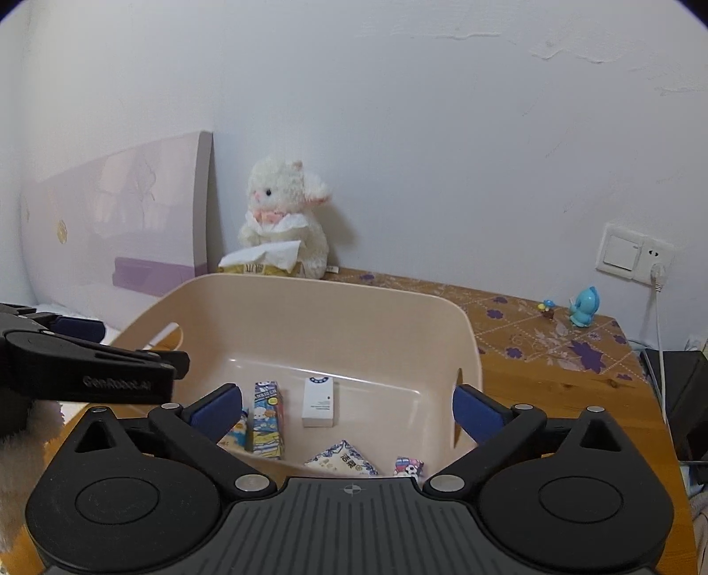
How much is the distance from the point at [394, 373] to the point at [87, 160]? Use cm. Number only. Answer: 117.3
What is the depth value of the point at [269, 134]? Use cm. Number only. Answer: 57.1
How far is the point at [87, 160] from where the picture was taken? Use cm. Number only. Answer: 75.5
